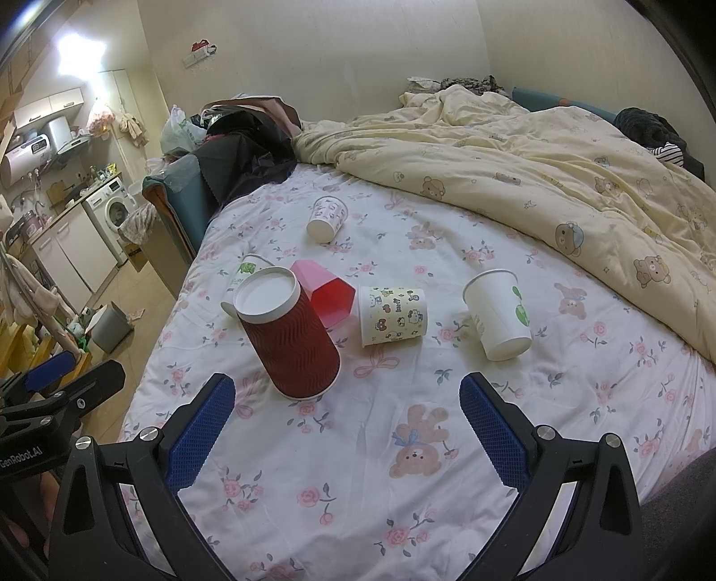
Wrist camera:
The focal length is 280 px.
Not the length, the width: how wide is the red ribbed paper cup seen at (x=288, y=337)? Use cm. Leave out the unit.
6.7
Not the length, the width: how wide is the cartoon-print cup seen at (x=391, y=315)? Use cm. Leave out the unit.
7.1
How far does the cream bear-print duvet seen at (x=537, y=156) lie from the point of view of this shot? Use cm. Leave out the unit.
49.9
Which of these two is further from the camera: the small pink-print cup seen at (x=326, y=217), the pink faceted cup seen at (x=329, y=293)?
small pink-print cup
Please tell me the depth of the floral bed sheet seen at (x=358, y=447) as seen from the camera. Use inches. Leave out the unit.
9.0
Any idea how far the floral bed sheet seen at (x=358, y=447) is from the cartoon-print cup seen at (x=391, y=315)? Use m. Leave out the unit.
0.134
